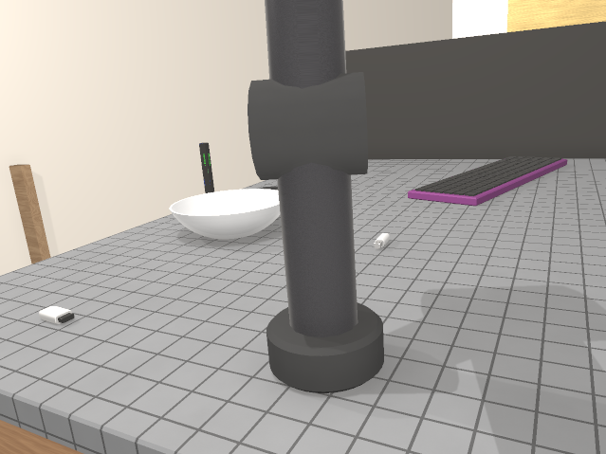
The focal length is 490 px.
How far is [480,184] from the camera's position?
87.3 cm

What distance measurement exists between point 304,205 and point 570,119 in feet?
3.473

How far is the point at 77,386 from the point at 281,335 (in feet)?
0.527

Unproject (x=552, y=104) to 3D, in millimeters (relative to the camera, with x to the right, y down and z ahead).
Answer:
(586, -288, 1146)

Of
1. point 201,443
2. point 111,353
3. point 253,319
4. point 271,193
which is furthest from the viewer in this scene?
point 271,193

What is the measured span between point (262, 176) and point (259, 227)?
384 mm

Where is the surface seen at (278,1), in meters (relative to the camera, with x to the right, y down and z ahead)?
(-0.015, -0.138, 0.298)

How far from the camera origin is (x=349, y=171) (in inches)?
12.38

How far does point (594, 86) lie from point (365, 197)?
2.054ft

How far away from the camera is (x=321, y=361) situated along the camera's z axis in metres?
0.323

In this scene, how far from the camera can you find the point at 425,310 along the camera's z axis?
1.457ft

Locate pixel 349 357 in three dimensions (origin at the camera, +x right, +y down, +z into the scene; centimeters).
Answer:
(3.1, 8.7, 32.5)

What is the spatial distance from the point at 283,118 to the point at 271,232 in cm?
44.4

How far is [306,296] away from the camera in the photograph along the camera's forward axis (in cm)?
33.2

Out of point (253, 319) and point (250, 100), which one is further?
point (253, 319)

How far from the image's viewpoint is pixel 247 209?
81.0 centimetres

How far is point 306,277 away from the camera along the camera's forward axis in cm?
32.8

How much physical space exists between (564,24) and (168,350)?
1.468 meters

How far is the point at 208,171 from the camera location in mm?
2584

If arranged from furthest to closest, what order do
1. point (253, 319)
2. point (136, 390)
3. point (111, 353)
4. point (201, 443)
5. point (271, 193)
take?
point (271, 193), point (253, 319), point (111, 353), point (136, 390), point (201, 443)

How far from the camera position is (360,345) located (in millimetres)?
329

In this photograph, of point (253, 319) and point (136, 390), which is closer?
point (136, 390)
